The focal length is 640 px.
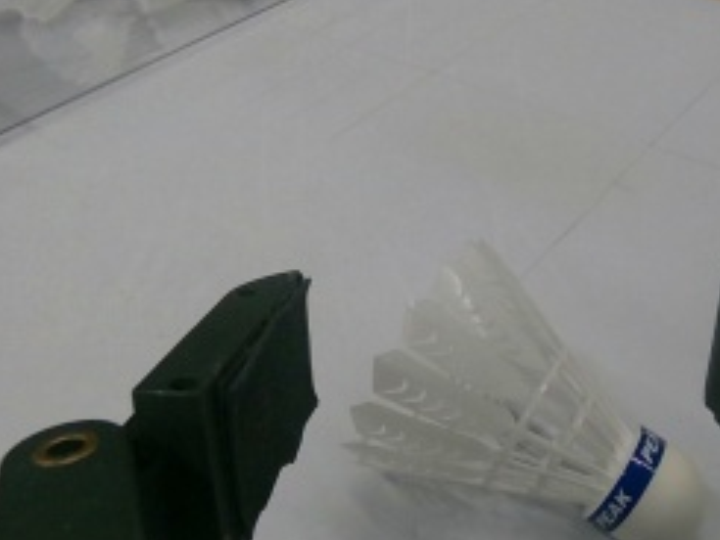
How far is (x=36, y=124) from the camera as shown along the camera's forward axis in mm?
340

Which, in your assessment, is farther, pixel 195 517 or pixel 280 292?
pixel 280 292

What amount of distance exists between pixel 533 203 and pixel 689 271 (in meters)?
0.063

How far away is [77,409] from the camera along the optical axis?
0.206 metres

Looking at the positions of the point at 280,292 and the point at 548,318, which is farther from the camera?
the point at 548,318

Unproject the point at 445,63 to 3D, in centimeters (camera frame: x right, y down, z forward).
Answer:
(4.4, -10.5, 32.7)

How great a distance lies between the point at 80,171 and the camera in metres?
0.304

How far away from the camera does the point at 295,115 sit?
31.2 centimetres

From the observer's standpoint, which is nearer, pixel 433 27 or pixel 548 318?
pixel 548 318

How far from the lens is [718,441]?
6.14 inches

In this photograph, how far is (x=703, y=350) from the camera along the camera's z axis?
0.581 feet

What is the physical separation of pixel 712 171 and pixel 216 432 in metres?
0.230

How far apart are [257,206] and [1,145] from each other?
146mm

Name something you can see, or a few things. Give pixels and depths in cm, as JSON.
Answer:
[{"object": "loose shuttlecock", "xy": [530, 406], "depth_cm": 13.3}]

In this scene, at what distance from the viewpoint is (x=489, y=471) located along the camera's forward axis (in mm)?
137

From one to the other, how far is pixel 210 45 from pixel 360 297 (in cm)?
22.7

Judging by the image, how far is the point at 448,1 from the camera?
1.251 feet

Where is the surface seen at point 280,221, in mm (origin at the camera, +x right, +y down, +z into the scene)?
(-29, -18, 256)
